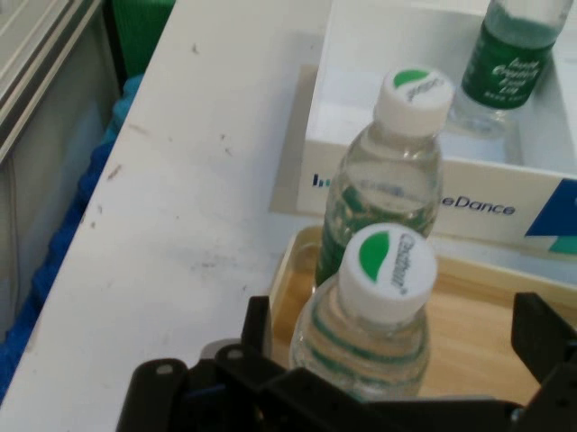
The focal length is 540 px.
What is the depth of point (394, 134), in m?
0.25
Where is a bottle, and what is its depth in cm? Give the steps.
Location: (361, 332)
Edges: (316, 291), (426, 328)
Size in the image = √((426 − 316)² + (328 − 291)²) = 116 px
Real size ≈ 4.6 cm
Depth = focal length × real size ÷ size in the image = 540 × 4.6 ÷ 116 = 21.4 cm
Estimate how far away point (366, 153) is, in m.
0.27
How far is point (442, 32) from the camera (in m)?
0.52
